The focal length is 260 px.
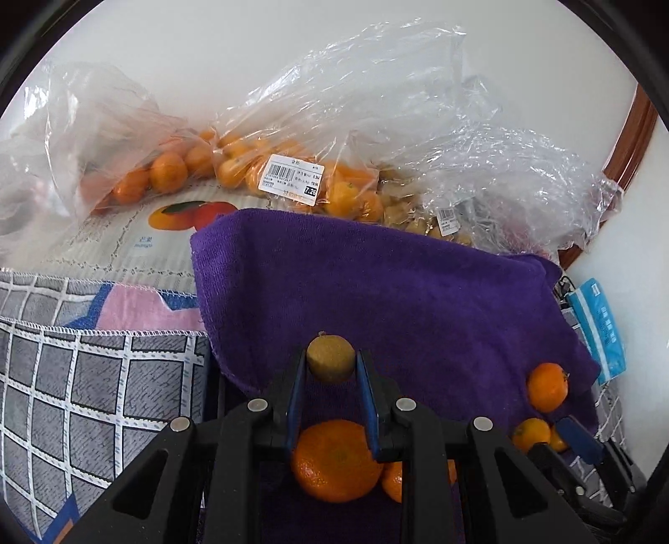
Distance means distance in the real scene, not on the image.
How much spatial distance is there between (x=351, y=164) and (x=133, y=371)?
0.23 meters

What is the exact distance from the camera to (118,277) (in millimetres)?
134

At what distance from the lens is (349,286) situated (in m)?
0.18

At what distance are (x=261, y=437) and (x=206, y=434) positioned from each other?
1.9cm

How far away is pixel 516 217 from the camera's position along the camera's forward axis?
219 mm

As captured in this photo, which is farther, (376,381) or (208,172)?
(208,172)

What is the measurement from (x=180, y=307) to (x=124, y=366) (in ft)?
0.17

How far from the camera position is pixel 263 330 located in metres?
0.14

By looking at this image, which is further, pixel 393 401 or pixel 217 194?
pixel 217 194

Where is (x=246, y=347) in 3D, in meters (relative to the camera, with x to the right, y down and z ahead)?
(-0.041, 0.028, 0.120)

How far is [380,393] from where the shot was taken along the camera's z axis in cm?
8.4

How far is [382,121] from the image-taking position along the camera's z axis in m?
0.21

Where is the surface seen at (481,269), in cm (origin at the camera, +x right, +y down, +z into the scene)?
(14.2, -2.0, 21.1)

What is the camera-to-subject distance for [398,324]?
171 mm

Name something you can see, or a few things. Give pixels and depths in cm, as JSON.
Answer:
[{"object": "small yellow-brown fruit", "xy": [330, 356], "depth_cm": 11.0}, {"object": "purple towel", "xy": [397, 293], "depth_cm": 18.7}, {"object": "mandarin", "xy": [336, 460], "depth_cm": 8.5}]

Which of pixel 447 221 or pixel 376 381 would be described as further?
pixel 447 221

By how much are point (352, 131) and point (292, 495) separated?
269 millimetres

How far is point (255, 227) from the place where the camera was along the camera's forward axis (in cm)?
14.8
